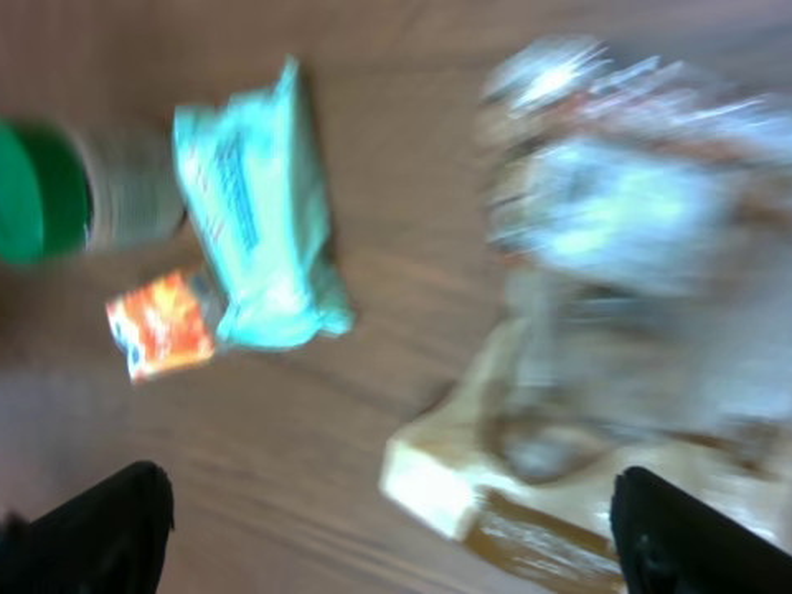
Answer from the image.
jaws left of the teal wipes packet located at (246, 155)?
no
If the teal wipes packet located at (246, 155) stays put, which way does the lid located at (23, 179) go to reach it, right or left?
right
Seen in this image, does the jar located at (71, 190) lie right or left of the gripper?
left
